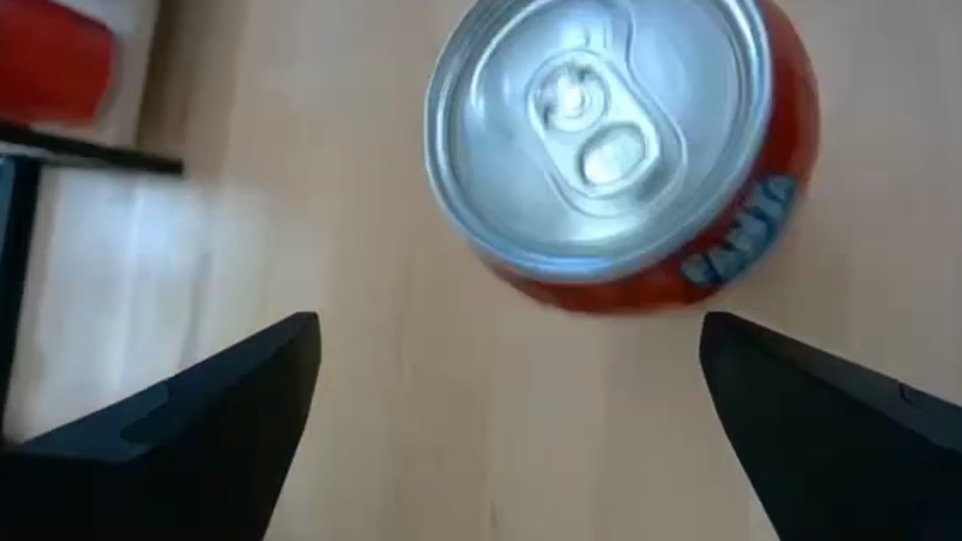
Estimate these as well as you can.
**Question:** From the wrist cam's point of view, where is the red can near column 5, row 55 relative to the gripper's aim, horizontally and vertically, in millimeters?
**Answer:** Left by 225 millimeters / up by 48 millimeters

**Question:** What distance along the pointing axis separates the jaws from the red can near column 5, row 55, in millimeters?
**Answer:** 180 millimeters

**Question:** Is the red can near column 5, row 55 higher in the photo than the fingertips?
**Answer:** Yes

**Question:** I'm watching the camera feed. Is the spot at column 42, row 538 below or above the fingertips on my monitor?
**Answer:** Below

